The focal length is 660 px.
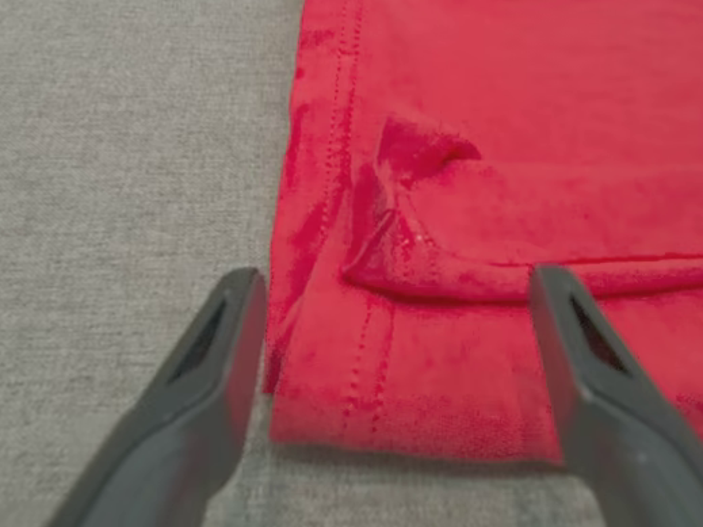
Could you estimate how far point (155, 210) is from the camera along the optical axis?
0.17 meters

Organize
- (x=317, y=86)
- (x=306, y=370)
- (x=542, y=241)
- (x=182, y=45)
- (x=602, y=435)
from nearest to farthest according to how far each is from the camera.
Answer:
(x=602, y=435) < (x=306, y=370) < (x=542, y=241) < (x=317, y=86) < (x=182, y=45)

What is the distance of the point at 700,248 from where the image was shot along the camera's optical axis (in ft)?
0.46

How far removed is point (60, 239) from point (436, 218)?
87mm

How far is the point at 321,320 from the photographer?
12.8cm

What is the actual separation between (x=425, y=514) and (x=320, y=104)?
0.340 feet

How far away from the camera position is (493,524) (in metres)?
0.12

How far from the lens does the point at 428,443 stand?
12.0 cm

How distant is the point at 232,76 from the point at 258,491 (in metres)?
0.13

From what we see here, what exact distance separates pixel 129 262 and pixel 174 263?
10 mm

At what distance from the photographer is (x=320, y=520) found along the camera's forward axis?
11.8 cm

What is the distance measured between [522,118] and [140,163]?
0.347 ft

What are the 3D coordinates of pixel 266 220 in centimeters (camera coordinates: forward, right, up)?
(16.3, -2.0, 1.0)

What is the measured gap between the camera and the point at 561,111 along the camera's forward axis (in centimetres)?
19.0

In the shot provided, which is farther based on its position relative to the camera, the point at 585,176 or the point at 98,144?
the point at 98,144

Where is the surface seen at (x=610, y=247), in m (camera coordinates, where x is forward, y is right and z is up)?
(0.140, 0.056, 0.003)

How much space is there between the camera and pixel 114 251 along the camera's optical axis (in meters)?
0.16

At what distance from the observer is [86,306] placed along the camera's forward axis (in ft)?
0.48

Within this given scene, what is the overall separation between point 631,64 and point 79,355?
18.1 centimetres

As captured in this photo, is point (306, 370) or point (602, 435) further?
point (306, 370)

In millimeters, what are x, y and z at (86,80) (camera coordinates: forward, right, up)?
(203, -79, 55)

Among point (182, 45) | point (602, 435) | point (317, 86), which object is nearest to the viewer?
point (602, 435)
